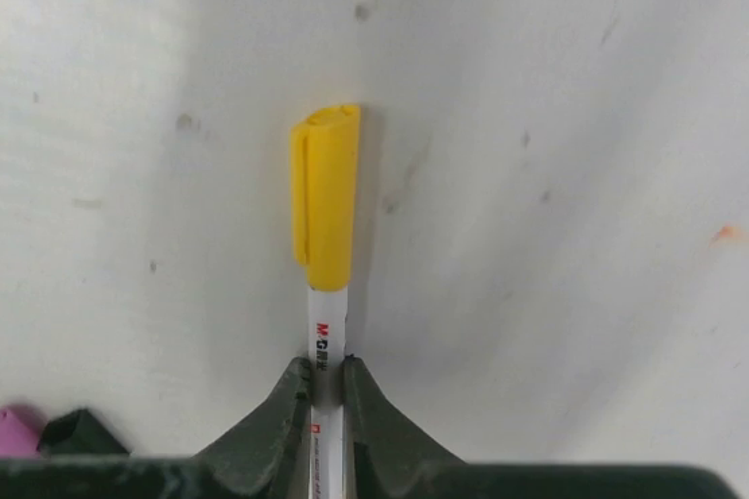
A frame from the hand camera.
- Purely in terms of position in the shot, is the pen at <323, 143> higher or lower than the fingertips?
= Higher
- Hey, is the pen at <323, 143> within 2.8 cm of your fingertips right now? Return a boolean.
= False
